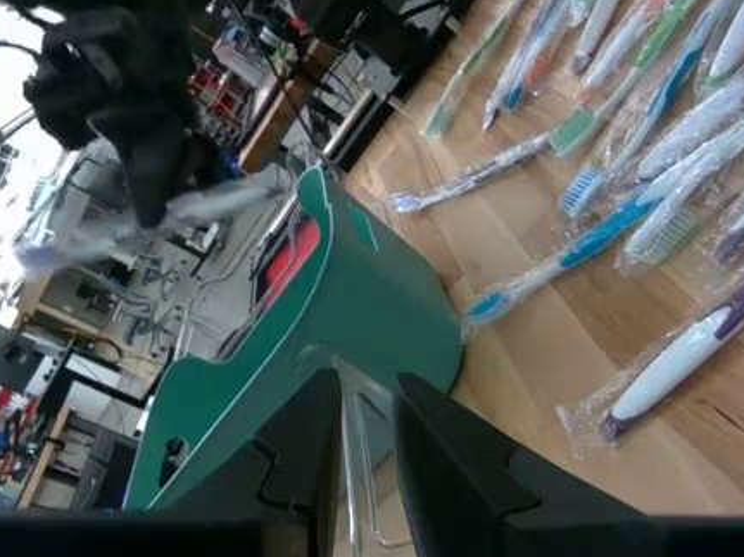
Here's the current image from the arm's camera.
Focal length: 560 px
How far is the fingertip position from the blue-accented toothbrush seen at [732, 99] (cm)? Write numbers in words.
twenty-six centimetres
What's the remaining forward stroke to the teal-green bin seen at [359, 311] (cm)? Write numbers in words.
nineteen centimetres
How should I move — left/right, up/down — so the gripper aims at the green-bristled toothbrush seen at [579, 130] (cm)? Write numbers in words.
right fifteen centimetres; up four centimetres
